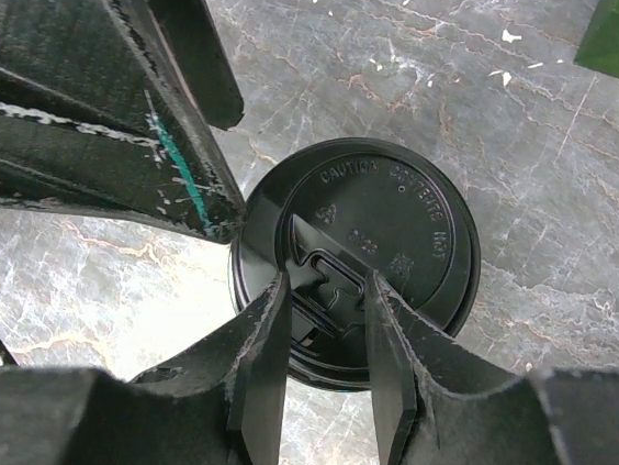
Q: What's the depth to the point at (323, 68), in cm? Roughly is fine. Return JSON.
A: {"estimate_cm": 28}
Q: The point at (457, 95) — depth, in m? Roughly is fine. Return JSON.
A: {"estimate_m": 0.27}
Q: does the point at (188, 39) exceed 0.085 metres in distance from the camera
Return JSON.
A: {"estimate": true}
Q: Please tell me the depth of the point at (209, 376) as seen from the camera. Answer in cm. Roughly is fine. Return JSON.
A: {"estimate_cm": 7}
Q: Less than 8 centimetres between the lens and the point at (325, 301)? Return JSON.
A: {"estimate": false}
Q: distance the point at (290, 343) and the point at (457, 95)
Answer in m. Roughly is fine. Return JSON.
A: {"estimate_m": 0.19}
